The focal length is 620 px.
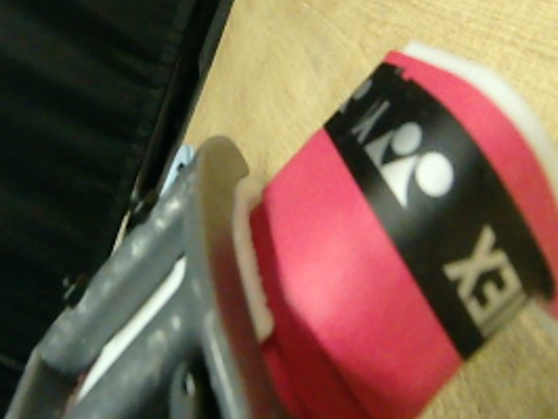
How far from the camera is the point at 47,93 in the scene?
0.666 metres

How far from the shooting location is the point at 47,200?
27.83 inches

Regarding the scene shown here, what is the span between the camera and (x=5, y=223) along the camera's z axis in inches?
27.67

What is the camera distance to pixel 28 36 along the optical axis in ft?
2.098

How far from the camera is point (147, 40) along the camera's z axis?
67.1 cm

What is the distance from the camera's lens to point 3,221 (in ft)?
2.302
